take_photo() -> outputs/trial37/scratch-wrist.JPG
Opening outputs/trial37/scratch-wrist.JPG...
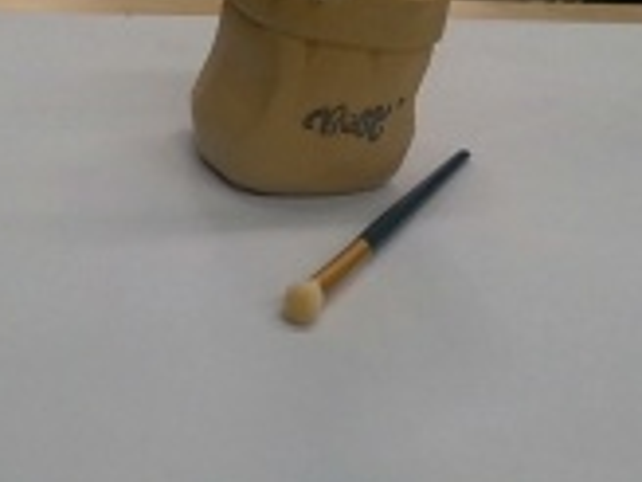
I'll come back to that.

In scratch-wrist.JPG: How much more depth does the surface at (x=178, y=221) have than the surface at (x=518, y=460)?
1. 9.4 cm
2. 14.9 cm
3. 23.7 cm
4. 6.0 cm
4. 6.0 cm
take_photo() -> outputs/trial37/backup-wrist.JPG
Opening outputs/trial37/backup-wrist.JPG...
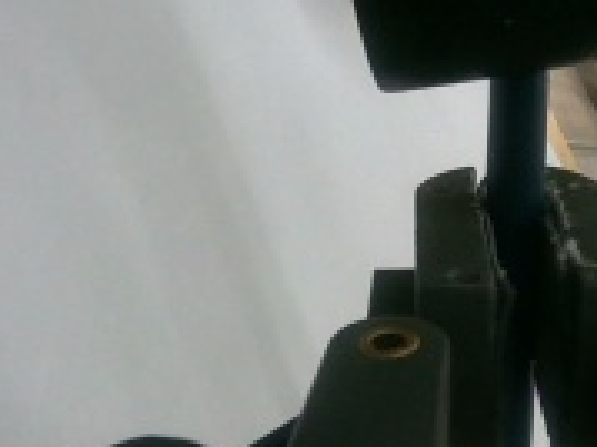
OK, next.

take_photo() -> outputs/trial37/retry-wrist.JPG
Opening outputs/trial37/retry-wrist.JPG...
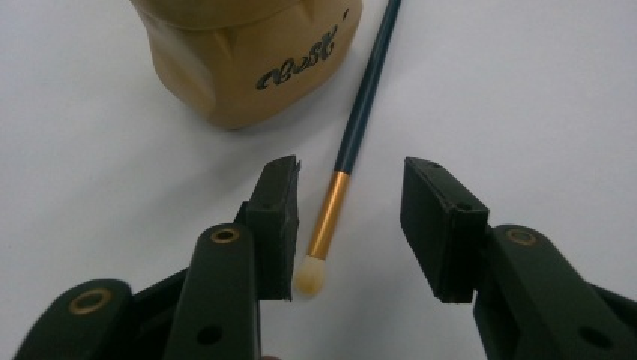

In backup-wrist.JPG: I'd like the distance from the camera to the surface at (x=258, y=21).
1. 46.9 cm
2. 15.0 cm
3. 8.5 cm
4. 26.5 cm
4. 26.5 cm
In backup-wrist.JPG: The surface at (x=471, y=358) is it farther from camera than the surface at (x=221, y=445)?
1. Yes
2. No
2. No
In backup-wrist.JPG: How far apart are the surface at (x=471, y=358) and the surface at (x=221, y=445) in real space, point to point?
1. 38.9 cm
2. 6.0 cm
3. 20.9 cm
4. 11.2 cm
4. 11.2 cm
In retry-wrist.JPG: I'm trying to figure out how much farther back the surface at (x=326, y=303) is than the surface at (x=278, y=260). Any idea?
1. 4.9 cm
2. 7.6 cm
1. 4.9 cm
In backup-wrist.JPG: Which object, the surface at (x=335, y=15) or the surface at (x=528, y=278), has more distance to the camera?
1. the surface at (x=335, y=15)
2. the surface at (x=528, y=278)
1. the surface at (x=335, y=15)
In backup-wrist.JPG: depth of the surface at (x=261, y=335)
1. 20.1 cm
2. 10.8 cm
1. 20.1 cm
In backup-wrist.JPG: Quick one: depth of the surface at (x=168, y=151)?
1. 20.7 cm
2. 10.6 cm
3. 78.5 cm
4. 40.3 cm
1. 20.7 cm
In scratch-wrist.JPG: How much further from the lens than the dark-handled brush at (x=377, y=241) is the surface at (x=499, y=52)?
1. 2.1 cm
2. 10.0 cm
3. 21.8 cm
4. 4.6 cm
3. 21.8 cm
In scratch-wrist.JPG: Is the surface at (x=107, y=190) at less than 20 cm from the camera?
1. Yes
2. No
2. No
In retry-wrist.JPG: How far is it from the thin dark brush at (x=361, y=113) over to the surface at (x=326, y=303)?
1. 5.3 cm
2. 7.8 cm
2. 7.8 cm
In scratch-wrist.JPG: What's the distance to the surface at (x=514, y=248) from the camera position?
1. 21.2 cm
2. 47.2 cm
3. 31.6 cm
3. 31.6 cm
